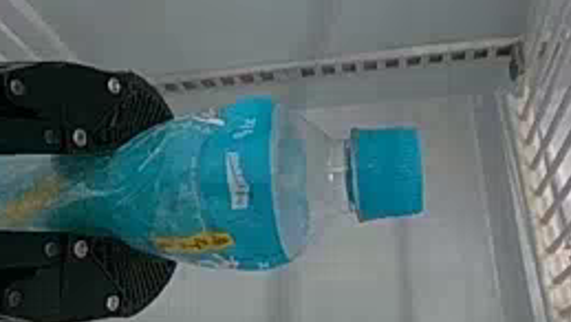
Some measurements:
> How far is the point at (446, 305) away from the blue bottle at (228, 186), in metres? Digits only.
0.212
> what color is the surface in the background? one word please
gray
> i need the depth for the blue bottle at (228, 186)
(Unit: metres) Digits only.
0.114
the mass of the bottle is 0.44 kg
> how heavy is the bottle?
the bottle has a mass of 0.44 kg.
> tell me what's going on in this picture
a black gripper is holding a plastic bottle with a blue label and a blue cap, lying sideways in the view. behind it is a plain gray surface with a row of small dark slots along one edge, and there are pale slats on the right.
> What's the camera-distance offset of the point at (516, 250) beyond the point at (78, 164), in metres? Digits only.
0.139
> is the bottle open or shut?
shut, cap on
